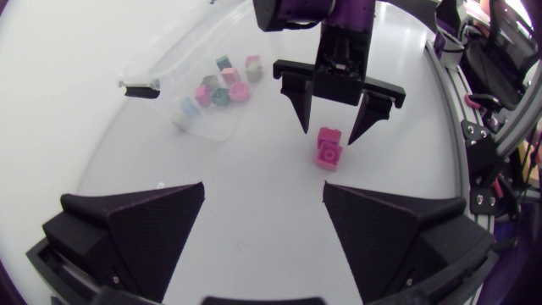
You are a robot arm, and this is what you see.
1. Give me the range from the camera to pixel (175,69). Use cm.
Around 17.8 centimeters.
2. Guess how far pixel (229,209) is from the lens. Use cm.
It's about 26.5 centimeters away.
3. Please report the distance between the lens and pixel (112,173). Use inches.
It's roughly 14.7 inches from the lens.
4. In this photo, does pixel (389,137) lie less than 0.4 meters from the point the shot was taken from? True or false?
True.
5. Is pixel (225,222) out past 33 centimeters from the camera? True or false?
False.
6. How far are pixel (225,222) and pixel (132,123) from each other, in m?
The distance is about 0.408 meters.
